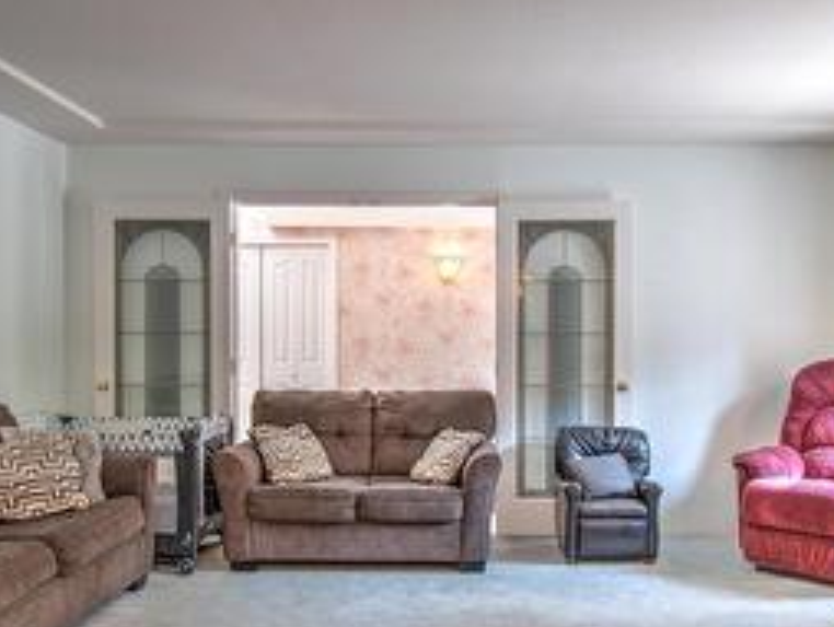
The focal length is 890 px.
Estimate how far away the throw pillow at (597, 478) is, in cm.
482.6
